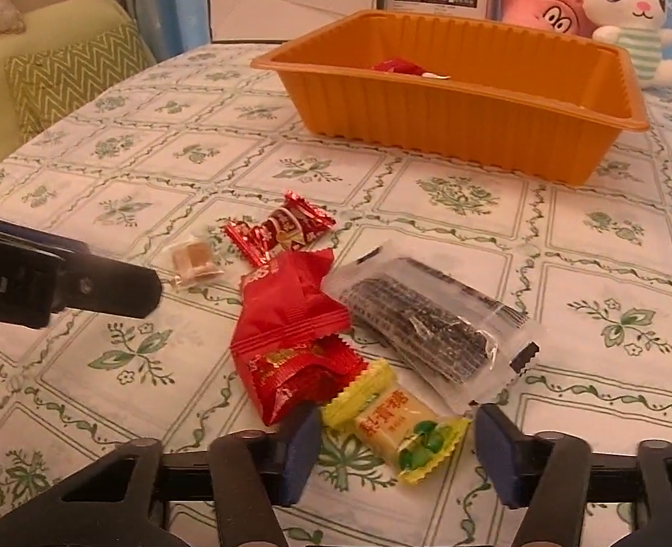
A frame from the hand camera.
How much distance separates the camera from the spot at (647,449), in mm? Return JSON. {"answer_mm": 73}
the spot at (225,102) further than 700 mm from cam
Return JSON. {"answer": false}
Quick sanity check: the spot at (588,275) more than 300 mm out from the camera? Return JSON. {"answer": false}
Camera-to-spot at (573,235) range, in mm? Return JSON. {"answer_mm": 253}
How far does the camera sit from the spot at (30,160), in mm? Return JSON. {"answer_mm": 400}
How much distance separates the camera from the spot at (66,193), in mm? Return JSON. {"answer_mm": 336}
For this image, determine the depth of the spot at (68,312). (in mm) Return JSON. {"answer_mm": 230}
